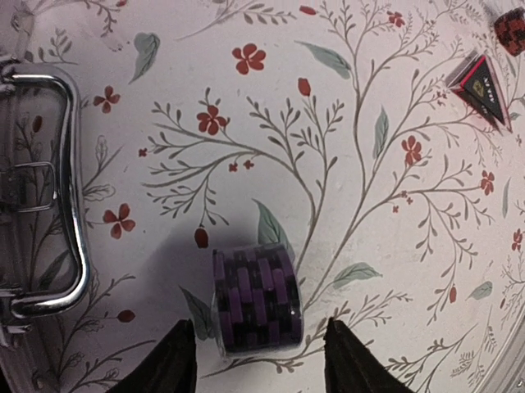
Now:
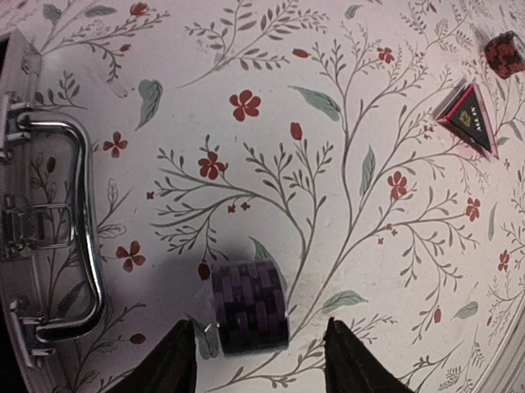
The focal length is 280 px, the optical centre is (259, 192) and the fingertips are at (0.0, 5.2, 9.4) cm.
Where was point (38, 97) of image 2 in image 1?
[28, 56]
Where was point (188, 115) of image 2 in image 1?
[187, 67]
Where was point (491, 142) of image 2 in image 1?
[505, 115]
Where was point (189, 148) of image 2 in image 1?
[187, 102]
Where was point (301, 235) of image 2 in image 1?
[310, 198]
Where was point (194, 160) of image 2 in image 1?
[192, 115]
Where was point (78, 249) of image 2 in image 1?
[61, 212]
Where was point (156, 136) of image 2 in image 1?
[151, 89]
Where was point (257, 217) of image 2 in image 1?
[262, 177]
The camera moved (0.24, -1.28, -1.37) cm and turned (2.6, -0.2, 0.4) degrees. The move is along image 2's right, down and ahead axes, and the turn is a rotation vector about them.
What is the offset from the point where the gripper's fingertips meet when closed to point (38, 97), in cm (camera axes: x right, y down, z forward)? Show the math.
In image 1: (28, 56)
Lens distortion: too large to triangulate
Depth ≈ 11.8 cm
Right of the camera ≈ -12.5 cm
Down from the camera ≈ -5.4 cm
From the fingertips = (right, down, depth) − fingertips = (-12.5, -5.4, 11.8) − (0.0, 5.2, 9.4) = (-12.5, -10.6, 2.4) cm
Between the fingers? no
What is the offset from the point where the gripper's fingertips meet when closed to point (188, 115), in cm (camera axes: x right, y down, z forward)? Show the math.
In image 1: (187, 67)
Lens distortion: too large to triangulate
Depth ≈ 13.2 cm
Right of the camera ≈ -3.5 cm
Down from the camera ≈ -3.8 cm
From the fingertips = (right, down, depth) − fingertips = (-3.5, -3.8, 13.2) − (0.0, 5.2, 9.4) = (-3.5, -9.0, 3.8) cm
Between the fingers? no
